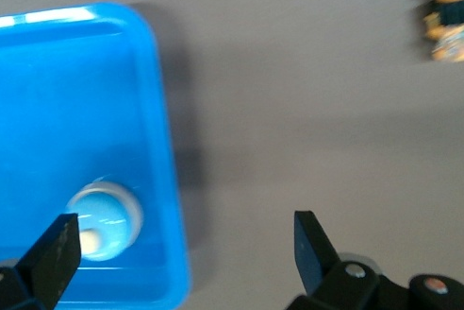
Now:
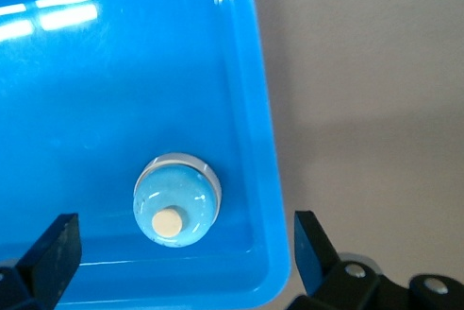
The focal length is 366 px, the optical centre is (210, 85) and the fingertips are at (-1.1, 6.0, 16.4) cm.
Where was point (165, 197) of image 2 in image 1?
[87, 219]
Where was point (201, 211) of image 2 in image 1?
[118, 232]
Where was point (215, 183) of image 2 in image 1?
[134, 208]
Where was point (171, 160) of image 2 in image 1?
[97, 188]
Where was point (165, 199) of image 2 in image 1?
[87, 222]
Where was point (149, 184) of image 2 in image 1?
[78, 207]
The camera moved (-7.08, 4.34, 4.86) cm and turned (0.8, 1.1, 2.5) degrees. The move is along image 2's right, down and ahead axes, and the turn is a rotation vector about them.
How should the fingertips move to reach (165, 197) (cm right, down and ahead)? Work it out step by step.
In image 1: (87, 219)
Lens distortion: small
With the camera's turn undone = (87, 219) rotated by (-0.8, -1.1, -2.5) degrees = (85, 231)
Shift in x = 85 - 165 = -80 px
Pixels from centre = 85 - 210 = -125 px
Depth = (focal length * move right - pixels from centre * move ahead) / shift = (366 * (-7.08) - (-125) * 4.86) / (-80) = (-2591.28 - (-607.5)) / (-80) = -1983.78 / (-80) = 24.8 cm
Right of the camera = (x - centre x) * depth / focal length = (165 - 210) * 24.8 / 366 = -3.0 cm
Down from the camera = (y - centre y) * depth / focal length = (197 - 85) * 24.8 / 366 = 7.6 cm
Offset = (right, down, depth) - fingertips = (-3.0, 7.6, 24.8) - (-1.1, 6.0, 16.4) = (-1.9, 1.6, 8.4) cm
Is that point where the fingertips would close? no
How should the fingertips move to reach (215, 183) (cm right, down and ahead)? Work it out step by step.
In image 1: (134, 208)
Lens distortion: small
With the camera's turn undone = (134, 208) rotated by (-0.8, -1.1, -2.5) degrees = (132, 218)
Shift in x = 132 - 215 = -83 px
Pixels from centre = 132 - 210 = -78 px
Depth = (focal length * move right - pixels from centre * move ahead) / shift = (366 * (-7.08) - (-78) * 4.86) / (-83) = (-2591.28 - (-379.08)) / (-83) = -2212.2 / (-83) = 26.7 cm
Right of the camera = (x - centre x) * depth / focal length = (215 - 210) * 26.7 / 366 = 0.4 cm
Down from the camera = (y - centre y) * depth / focal length = (183 - 85) * 26.7 / 366 = 7.1 cm
Offset = (right, down, depth) - fingertips = (0.4, 7.1, 26.7) - (-1.1, 6.0, 16.4) = (1.5, 1.1, 10.3) cm
Is that point where the fingertips would close? no
